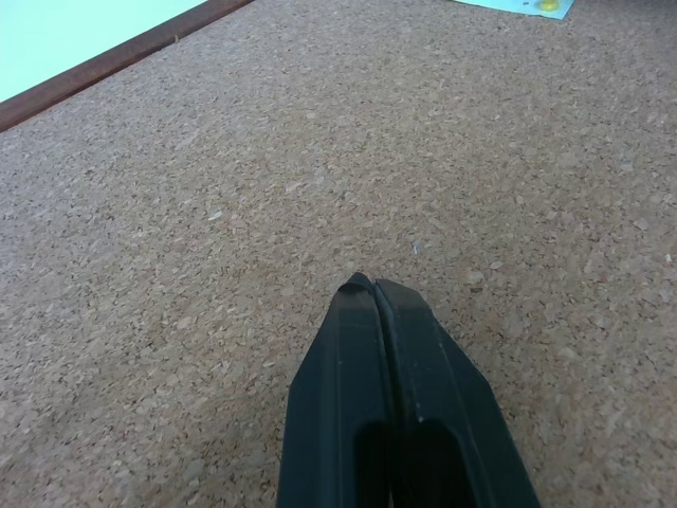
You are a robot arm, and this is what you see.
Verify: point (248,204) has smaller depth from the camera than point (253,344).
No

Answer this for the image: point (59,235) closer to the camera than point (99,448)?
No

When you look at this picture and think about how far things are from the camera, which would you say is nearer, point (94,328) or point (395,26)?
Point (94,328)

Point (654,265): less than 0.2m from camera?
Yes

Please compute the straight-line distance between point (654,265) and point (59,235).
0.172m

